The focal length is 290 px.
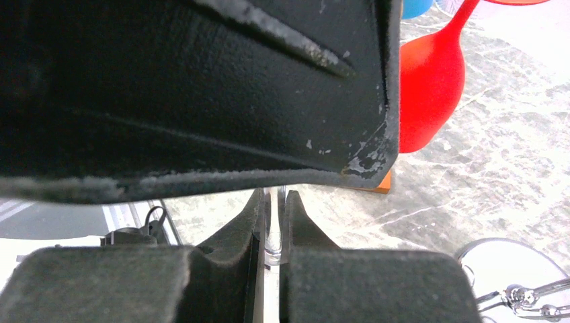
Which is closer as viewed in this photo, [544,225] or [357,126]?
[357,126]

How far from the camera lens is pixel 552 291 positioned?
1.051ft

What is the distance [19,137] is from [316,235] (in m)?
0.072

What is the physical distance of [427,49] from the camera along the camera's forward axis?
22.3cm

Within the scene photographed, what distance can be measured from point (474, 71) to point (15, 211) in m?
0.859

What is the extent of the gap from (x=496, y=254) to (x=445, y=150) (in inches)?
6.64

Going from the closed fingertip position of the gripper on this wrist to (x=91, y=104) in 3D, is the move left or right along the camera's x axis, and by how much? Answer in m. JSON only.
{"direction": "left", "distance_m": 0.020}

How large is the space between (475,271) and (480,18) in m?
0.513

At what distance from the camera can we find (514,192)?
424mm

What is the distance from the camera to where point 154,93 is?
0.041m

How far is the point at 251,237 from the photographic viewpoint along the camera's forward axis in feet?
0.280

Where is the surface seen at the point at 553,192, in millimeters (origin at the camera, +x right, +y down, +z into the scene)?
(382, 46, 418)

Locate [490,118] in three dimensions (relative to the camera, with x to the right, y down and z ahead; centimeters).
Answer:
(33.8, -7.0, 48.7)

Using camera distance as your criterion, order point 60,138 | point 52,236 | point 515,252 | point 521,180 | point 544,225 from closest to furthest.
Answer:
point 60,138 → point 515,252 → point 544,225 → point 521,180 → point 52,236

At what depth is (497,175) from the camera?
17.27 inches

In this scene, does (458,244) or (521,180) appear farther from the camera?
(521,180)

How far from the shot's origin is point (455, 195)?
0.431 metres

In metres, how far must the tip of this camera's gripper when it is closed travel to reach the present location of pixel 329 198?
0.310

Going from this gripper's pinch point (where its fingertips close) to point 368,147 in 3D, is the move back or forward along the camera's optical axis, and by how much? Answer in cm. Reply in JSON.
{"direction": "back", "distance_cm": 8.2}

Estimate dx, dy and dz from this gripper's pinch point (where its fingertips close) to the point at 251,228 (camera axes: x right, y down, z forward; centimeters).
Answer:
(-0.6, 0.3, -5.7)

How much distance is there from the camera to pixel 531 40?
0.534 metres

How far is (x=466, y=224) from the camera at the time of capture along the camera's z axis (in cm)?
40.9

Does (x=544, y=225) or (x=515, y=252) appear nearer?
(x=515, y=252)

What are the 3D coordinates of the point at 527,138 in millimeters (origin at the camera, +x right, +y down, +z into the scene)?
(381, -34, 463)

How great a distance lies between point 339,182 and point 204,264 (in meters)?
0.039

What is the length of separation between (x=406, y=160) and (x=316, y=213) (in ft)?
0.553

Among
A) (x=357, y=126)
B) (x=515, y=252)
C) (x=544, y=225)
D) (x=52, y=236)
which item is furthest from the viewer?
(x=52, y=236)
